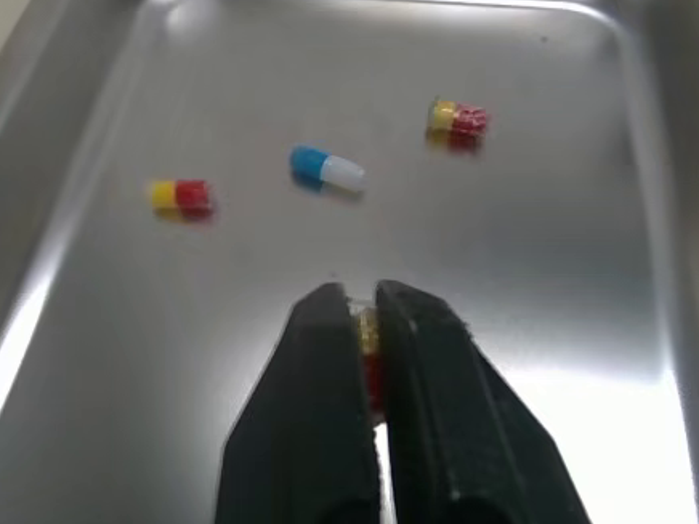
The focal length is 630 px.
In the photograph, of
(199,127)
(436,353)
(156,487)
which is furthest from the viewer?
(199,127)

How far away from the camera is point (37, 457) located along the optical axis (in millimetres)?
139

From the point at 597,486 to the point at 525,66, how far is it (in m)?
0.125

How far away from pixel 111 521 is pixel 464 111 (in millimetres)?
138

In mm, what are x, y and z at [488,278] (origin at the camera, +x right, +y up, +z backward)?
(35, -4, -162)

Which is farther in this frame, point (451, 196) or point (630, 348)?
point (451, 196)

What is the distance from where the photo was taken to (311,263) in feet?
0.542

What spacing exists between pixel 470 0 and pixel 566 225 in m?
0.093

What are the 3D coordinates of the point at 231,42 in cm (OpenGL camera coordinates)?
(-3.9, 7.4, -20.7)

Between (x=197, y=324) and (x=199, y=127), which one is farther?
(x=199, y=127)

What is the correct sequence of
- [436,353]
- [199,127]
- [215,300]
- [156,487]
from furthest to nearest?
[199,127] → [215,300] → [156,487] → [436,353]

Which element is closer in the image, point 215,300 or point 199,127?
point 215,300

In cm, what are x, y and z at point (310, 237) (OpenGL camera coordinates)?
(-1.1, 0.6, -16.9)

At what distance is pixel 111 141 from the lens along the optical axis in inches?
7.32

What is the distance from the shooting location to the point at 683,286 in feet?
0.520

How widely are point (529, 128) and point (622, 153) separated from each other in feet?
0.086

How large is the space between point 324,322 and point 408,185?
0.338 ft

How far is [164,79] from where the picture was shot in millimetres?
199

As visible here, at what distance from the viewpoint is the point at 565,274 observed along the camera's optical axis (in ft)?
0.532

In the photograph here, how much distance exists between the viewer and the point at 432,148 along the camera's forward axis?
18.4 cm

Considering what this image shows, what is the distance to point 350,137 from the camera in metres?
0.186

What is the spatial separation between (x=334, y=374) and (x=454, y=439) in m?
0.015

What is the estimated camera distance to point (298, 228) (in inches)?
6.72
